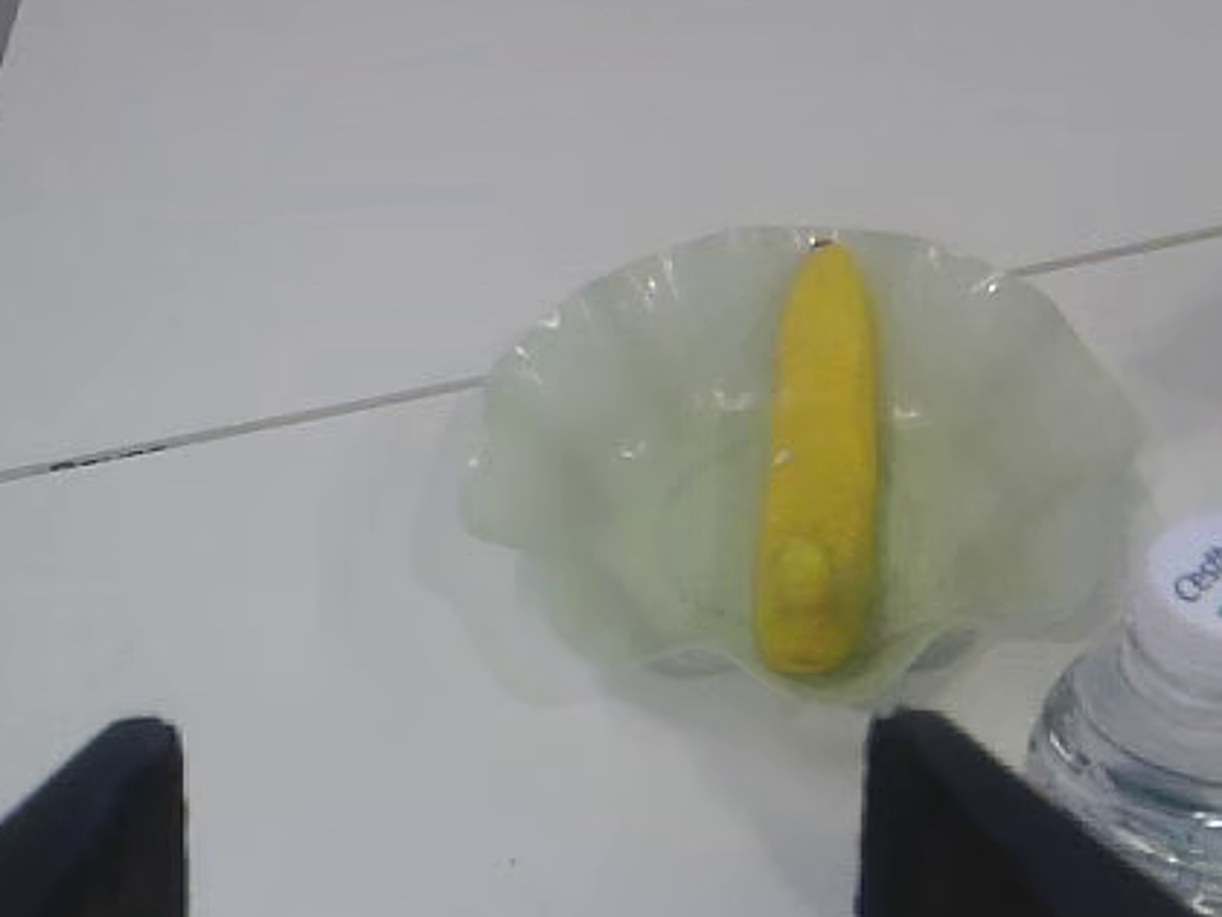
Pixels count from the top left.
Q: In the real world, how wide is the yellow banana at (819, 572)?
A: about 3.5 centimeters
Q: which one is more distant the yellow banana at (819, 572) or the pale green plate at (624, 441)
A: the pale green plate
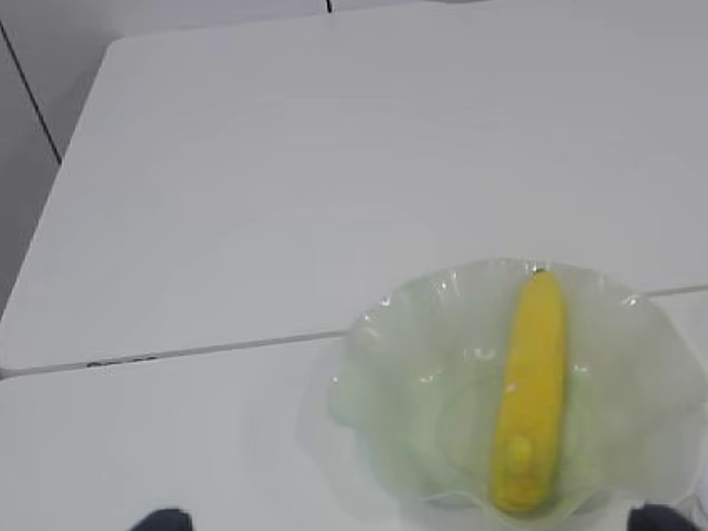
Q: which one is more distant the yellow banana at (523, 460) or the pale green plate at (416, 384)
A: the pale green plate
